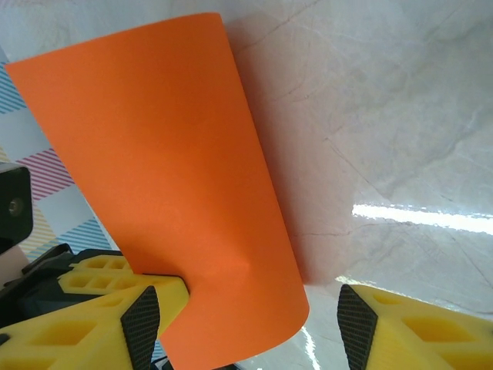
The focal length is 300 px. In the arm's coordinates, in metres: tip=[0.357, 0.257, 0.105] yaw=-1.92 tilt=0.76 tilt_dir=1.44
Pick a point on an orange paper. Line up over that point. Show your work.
Orange paper: at (141, 108)
Spot straight below the gripper: (375, 176)
Gap right in the picture ≈ -0.073 m
Gap up in the picture ≈ 0.038 m
Picture right, in the arm's axes = (cos(yaw), sin(yaw)) = (cos(-1.92), sin(-1.92)) = (-0.342, -0.940)
Picture up, in the arm's axes = (-sin(yaw), cos(yaw)) = (0.940, -0.342)
Move = gap right * picture right + gap up * picture up = -0.073 * (-0.342, -0.940) + 0.038 * (0.940, -0.342) = (0.061, 0.056) m
Goal = tip + move = (0.357, 0.257) + (0.061, 0.056) = (0.418, 0.313) m
Length of the move = sqrt(0.061^2 + 0.056^2) = 0.083 m
Already lined up (within 0.02 m)? 0.083 >= 0.02, so no
